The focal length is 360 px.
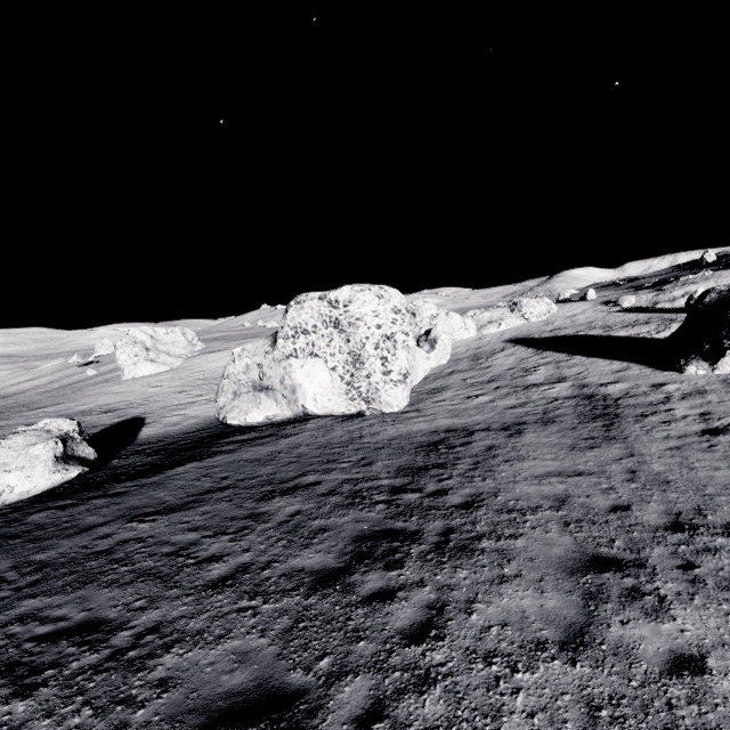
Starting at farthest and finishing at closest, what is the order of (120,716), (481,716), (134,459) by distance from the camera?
(134,459), (120,716), (481,716)

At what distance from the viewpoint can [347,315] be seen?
63.0 ft

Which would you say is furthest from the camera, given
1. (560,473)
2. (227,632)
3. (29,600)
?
(560,473)

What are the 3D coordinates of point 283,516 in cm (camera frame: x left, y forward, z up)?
(219, 981, -406)

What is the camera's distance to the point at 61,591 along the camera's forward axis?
24.8 ft

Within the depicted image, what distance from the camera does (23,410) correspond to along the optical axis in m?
43.0

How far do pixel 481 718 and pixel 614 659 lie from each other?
1968 millimetres

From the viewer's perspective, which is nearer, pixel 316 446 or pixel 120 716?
pixel 120 716

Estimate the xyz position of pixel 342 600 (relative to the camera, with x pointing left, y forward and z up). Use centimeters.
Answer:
(39, 633, -408)

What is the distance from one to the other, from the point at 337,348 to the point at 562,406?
11.2 m

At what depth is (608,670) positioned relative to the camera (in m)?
4.58

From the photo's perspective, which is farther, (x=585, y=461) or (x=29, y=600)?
(x=585, y=461)

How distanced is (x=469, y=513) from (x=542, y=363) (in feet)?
64.5

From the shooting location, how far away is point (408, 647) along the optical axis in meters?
5.22

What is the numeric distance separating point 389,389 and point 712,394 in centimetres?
1404

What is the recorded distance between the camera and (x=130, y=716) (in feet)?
15.3

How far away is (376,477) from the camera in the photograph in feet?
38.3

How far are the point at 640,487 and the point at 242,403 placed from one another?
63.9 feet

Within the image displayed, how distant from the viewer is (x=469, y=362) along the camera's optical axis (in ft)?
98.9

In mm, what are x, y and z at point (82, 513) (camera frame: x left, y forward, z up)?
(9203, 11898, -4852)

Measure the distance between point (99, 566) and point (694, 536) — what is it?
12579mm

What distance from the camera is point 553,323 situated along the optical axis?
1417 inches

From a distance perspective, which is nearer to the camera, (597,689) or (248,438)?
(597,689)
